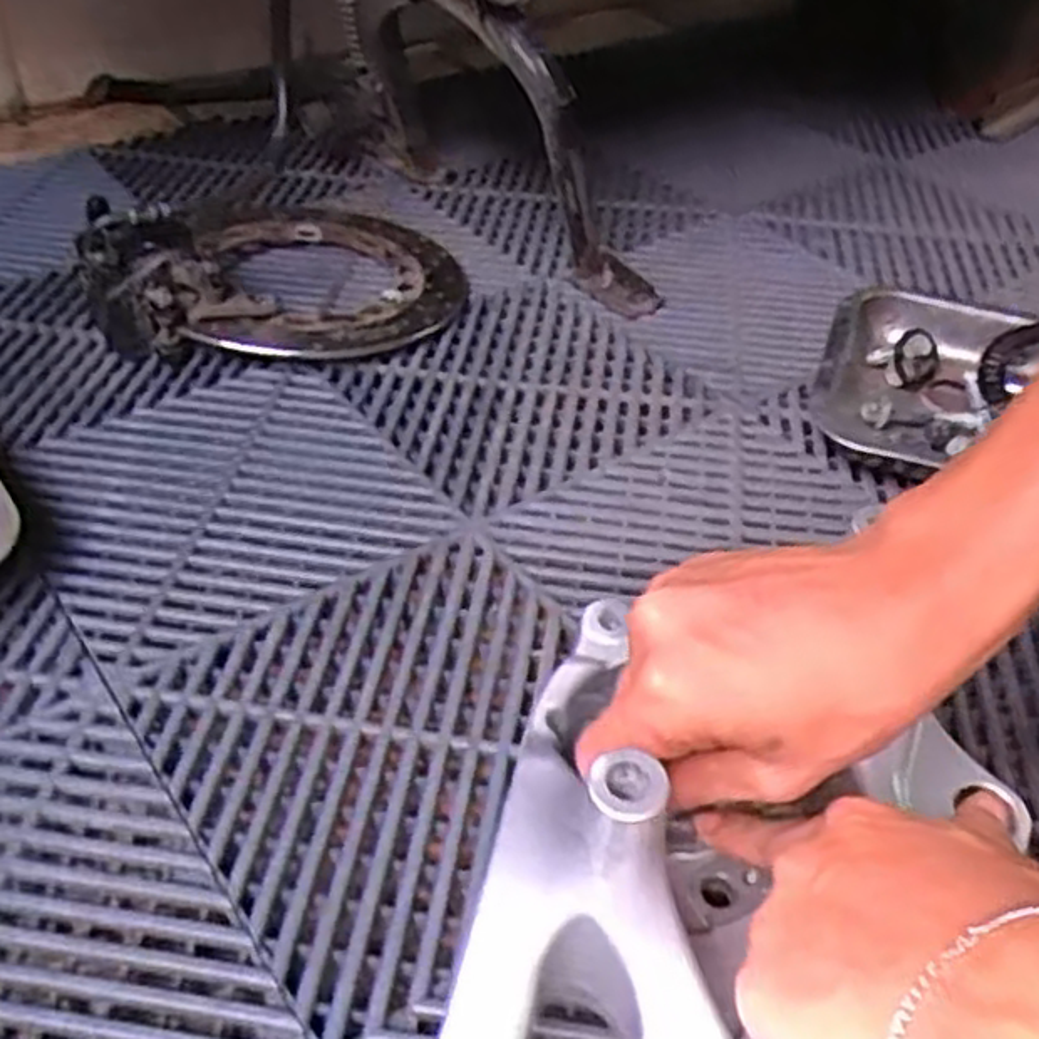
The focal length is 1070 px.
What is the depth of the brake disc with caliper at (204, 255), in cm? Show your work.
Edge pixels: (79, 271), (470, 294)
Actual span ~ 26.8 cm
Span in pixels = sqrt((470 - 79)**2 + (294 - 271)**2) = 392 px
Depth = focal length * actual span / span in pixels = 1070 * 26.8 / 392 = 73.2 cm
